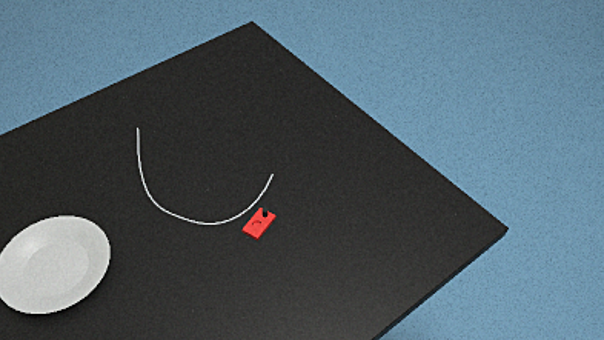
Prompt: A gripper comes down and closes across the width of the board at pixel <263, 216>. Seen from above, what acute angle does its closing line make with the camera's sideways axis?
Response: about 30 degrees

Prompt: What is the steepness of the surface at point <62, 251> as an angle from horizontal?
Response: about 0 degrees

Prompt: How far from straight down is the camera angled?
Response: about 40 degrees

